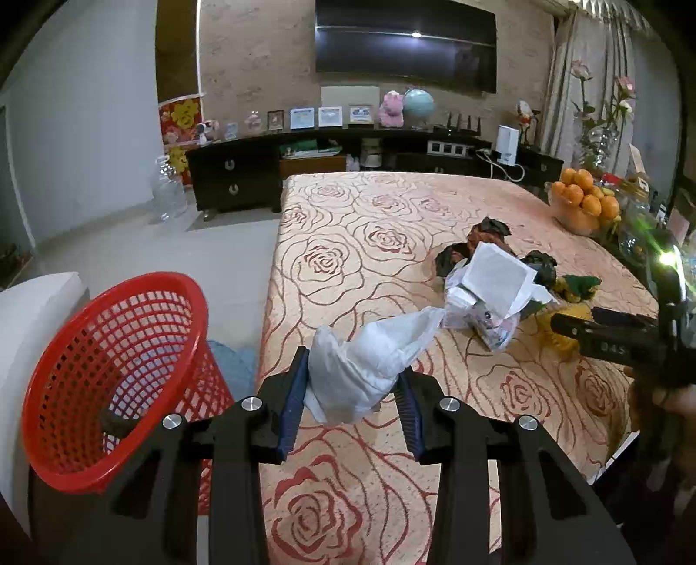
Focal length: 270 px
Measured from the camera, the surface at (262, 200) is 136.9 cm away.
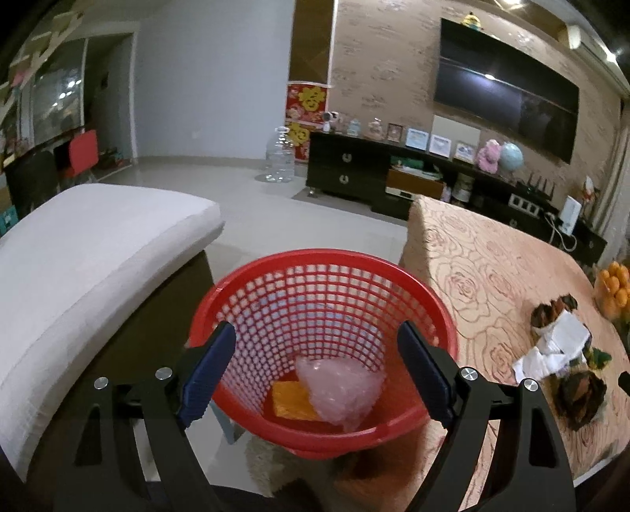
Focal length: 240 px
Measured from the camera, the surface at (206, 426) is 44.7 cm away.
